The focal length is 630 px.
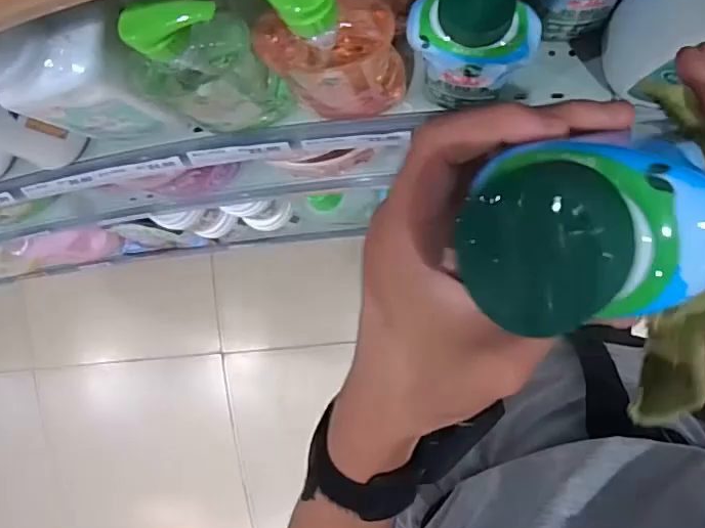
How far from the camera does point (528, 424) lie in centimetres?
40.7

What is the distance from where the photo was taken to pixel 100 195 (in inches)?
36.85

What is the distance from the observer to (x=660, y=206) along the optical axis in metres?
0.15

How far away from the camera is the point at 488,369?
8.32 inches

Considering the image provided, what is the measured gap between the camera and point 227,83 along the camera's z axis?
413 millimetres

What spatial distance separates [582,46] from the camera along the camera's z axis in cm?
47.2

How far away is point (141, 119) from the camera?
0.46 meters

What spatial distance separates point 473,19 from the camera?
0.34 meters

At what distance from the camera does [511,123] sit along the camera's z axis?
18.2 cm
